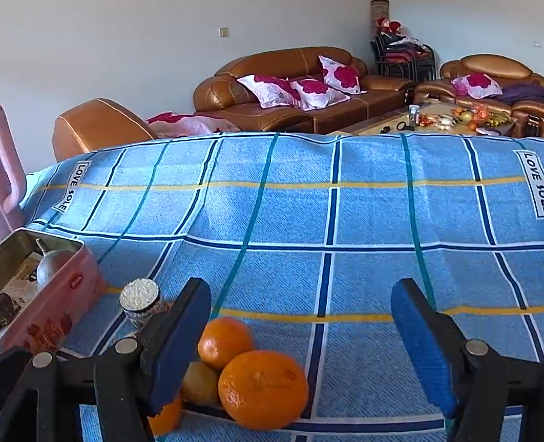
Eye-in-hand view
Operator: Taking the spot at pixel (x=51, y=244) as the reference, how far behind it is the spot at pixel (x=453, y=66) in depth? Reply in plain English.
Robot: The spot at pixel (x=453, y=66) is farther by 2.59 metres.
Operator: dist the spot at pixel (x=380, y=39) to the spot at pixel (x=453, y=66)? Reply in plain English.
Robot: About 0.98 metres.
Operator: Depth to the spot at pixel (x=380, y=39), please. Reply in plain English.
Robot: I'd say 3.25 metres.
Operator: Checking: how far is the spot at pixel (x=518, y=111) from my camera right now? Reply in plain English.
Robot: Close to 2.09 metres.
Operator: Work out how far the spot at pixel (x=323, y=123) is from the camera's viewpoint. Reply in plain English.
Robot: 2.18 metres, roughly.
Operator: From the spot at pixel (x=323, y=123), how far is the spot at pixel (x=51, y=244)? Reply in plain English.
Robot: I get 2.13 metres.
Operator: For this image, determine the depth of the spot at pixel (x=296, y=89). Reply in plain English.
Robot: It's about 2.36 metres away.
